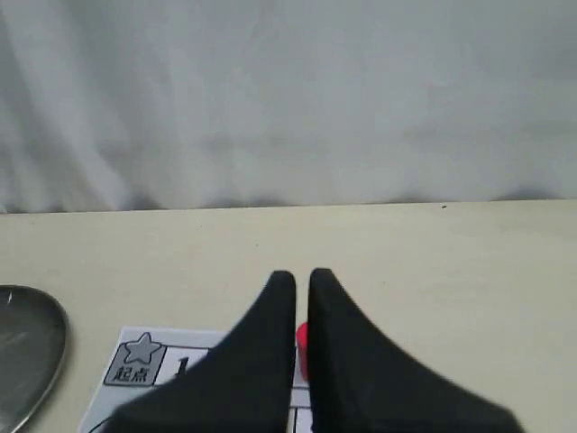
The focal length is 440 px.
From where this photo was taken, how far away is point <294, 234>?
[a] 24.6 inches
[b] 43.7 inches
a
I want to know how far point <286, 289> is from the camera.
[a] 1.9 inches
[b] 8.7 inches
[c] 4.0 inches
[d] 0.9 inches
c
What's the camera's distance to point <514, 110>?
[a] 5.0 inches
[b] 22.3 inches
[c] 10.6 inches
b
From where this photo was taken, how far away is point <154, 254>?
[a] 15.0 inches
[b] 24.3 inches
b
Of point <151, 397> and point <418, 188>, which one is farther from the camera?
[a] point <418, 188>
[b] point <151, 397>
a
